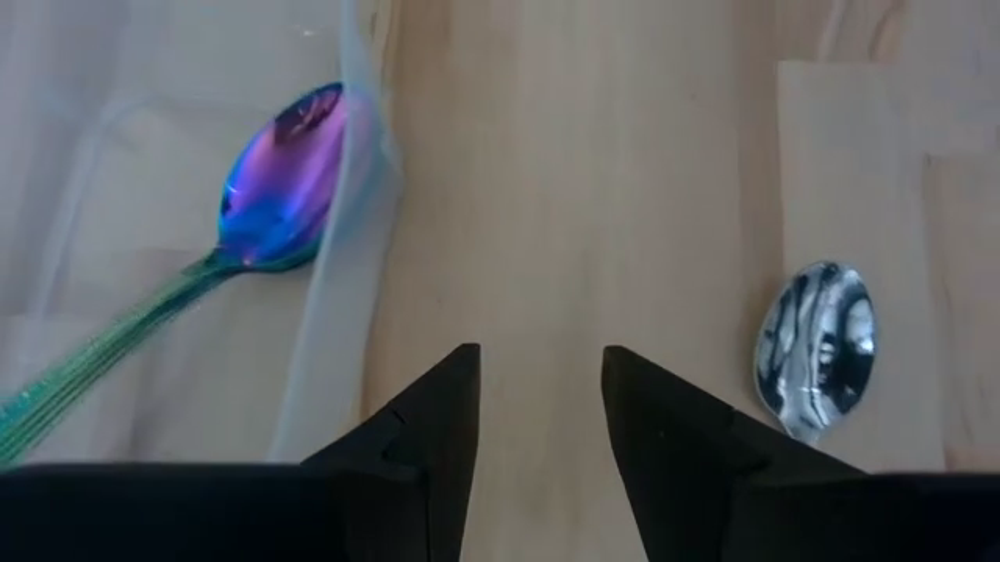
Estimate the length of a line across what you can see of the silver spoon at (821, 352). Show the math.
Actual size ≈ 3.3 cm
Edge pixels: (760, 332), (871, 369)
Size in pixels = √((871 − 760)² + (369 − 332)²) = 117 px
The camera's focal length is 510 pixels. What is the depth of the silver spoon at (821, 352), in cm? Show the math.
Distance from the camera = focal length × actual size / size in pixels = 510 × 3.3 / 117 = 14.4 cm
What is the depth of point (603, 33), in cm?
18.5
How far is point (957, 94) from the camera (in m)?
0.174
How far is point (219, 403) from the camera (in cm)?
16.7
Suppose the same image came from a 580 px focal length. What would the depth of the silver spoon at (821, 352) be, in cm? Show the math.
Distance from the camera = focal length × actual size / size in pixels = 580 × 3.3 / 117 = 16.4 cm
